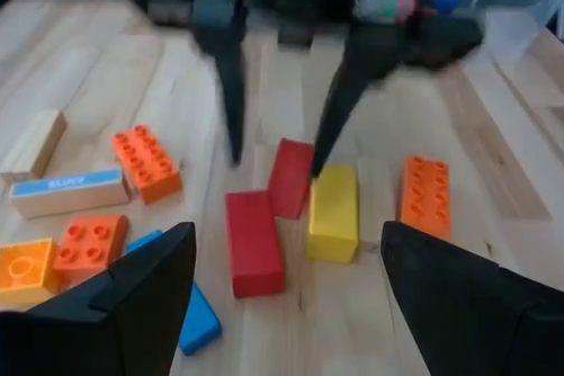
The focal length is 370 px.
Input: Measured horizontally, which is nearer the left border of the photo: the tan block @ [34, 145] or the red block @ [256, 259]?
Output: the tan block
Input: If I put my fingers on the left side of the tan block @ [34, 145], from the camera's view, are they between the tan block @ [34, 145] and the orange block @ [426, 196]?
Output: no
